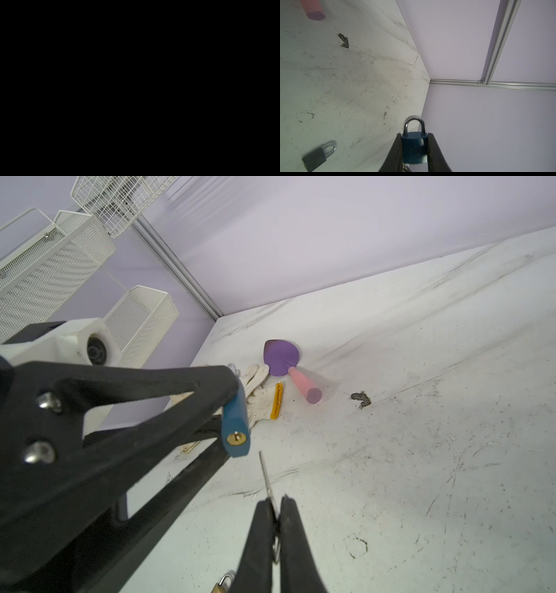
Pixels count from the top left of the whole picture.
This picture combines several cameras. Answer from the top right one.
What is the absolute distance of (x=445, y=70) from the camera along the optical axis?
68.7cm

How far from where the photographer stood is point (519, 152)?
472mm

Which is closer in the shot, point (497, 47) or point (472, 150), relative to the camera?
point (497, 47)

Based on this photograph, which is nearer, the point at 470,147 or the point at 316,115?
the point at 316,115

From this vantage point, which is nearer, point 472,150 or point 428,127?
point 472,150

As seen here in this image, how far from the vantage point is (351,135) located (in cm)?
26.5

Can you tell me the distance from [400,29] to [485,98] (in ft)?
2.099

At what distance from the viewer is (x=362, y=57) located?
0.280 m

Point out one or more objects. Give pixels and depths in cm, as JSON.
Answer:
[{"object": "blue padlock", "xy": [414, 148], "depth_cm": 7.3}]

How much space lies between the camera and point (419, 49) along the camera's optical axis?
1.946ft

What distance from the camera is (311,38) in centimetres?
18.7

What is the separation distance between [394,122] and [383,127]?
0.062 metres

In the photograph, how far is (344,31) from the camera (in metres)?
0.236

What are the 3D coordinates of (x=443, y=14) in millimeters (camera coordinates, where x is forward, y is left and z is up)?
(401, -115, 273)

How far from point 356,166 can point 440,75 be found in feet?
2.196

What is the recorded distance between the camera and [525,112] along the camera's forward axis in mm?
526

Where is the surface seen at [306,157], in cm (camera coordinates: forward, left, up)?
(18.6, 21.0, -13.2)

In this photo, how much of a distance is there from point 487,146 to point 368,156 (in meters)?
0.591
